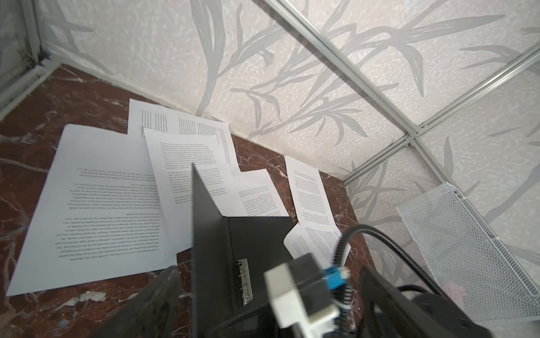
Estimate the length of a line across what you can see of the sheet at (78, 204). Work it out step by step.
Real size ≈ 29.5 cm
Endpoints: (64, 128), (92, 281)
Size in pixels = sqrt((92 - 64)^2 + (281 - 128)^2) = 156 px
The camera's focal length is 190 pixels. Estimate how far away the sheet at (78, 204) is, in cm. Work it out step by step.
Depth = focal length * real size / size in pixels = 190 * 29.5 / 156 = 35.9 cm
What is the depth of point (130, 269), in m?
0.33
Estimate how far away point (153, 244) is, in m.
0.37
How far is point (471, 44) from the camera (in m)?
0.58
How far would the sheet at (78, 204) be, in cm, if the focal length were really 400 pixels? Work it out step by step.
Depth = focal length * real size / size in pixels = 400 * 29.5 / 156 = 75.6 cm
